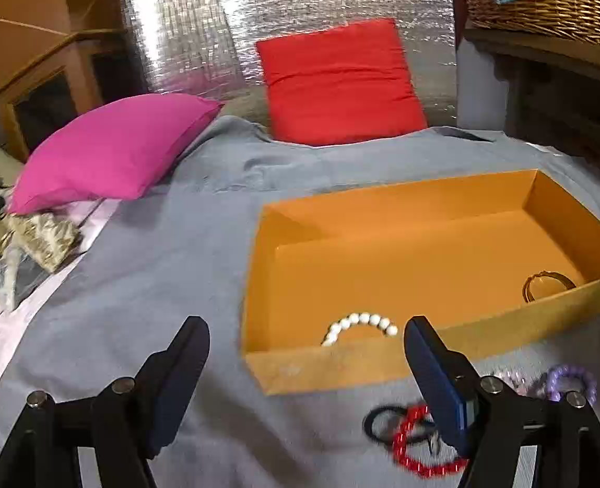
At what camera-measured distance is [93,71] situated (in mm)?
664

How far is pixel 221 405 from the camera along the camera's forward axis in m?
0.236

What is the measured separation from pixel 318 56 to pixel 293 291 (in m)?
0.703

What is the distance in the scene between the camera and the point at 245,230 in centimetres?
43.9

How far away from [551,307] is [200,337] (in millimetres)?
241

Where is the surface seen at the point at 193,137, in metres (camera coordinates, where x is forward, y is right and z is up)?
(0.568, -0.204, 0.203)

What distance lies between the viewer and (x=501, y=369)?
205mm

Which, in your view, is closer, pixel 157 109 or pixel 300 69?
pixel 157 109

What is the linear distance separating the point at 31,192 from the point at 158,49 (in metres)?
0.606

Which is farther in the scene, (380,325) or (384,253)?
(384,253)

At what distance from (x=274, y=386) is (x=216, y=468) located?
0.266 feet

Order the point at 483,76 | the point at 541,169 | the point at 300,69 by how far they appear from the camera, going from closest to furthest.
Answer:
the point at 541,169 → the point at 300,69 → the point at 483,76

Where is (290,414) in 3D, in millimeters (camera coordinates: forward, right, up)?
(222, -8, -131)

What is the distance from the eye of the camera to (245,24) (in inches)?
29.95

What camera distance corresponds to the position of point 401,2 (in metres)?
0.707

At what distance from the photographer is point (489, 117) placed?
92.9cm

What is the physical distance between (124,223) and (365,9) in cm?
84.6

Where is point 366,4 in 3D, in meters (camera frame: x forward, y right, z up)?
(0.724, 0.190, 0.692)

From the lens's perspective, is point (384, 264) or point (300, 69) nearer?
point (384, 264)

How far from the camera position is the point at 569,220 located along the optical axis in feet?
0.908

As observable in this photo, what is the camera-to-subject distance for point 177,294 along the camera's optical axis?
352 millimetres

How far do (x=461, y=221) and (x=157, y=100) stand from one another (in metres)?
0.590

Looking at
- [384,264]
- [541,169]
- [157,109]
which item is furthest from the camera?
[157,109]
